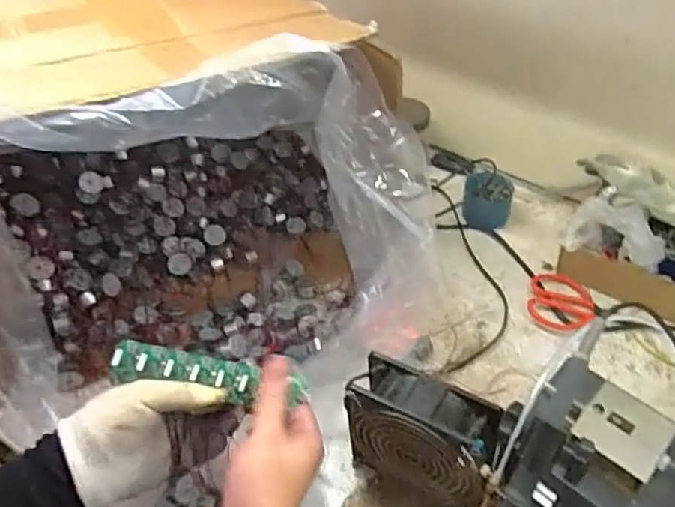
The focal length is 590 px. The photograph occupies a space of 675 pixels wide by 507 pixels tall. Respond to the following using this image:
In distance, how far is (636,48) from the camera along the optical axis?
0.63m

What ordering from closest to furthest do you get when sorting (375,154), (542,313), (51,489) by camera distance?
(51,489) → (375,154) → (542,313)

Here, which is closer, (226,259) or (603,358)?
(603,358)

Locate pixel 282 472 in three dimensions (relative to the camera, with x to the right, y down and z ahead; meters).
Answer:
(-0.034, 0.151, 0.422)

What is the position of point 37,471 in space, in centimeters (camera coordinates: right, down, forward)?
(-19.6, 14.7, 44.2)

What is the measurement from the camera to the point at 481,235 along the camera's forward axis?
0.73m

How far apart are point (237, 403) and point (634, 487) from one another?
31.5 centimetres

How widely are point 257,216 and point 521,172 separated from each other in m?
0.36

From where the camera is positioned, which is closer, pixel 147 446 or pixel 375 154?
pixel 147 446

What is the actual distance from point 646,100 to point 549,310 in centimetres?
27.7

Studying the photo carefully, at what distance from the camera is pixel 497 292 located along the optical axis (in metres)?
0.67

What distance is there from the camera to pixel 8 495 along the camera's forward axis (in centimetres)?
44.1

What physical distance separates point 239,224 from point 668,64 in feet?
1.73

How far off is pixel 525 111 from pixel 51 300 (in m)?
0.59

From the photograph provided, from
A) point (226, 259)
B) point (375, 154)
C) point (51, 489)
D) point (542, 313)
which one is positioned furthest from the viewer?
point (226, 259)

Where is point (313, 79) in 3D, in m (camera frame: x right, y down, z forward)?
(-0.016, -0.152, 0.528)

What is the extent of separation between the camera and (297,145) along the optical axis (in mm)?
781

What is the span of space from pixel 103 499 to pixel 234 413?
10.0 cm

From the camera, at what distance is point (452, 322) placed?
64.5cm

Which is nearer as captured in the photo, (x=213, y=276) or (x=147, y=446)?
(x=147, y=446)

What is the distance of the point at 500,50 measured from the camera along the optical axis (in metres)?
0.76

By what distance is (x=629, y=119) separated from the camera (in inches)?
26.75

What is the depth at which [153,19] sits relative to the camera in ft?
2.00
